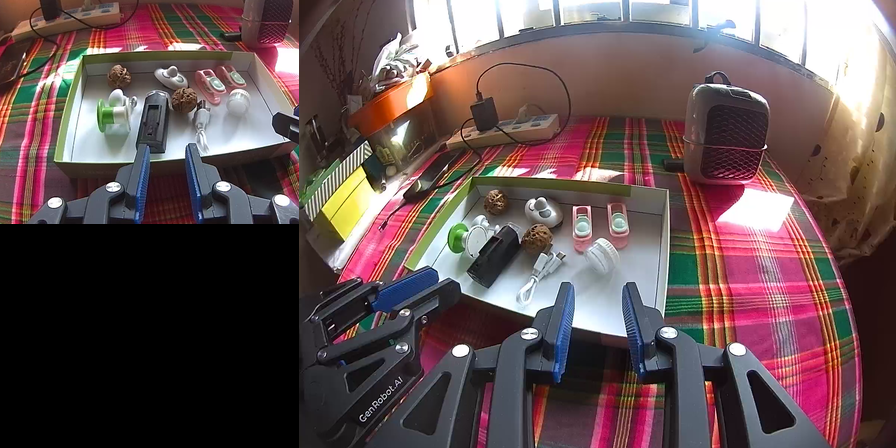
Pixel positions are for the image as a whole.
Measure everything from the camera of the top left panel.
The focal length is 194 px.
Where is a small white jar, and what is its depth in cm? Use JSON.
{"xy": [238, 102], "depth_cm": 20.6}
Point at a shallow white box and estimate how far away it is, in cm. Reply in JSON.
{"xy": [245, 138], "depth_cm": 19.9}
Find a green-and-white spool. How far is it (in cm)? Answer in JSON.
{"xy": [113, 114], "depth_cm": 17.9}
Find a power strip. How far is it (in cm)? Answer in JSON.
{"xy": [70, 21], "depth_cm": 33.8}
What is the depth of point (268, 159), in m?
0.180
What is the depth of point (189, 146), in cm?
11.5
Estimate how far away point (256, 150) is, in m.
0.154
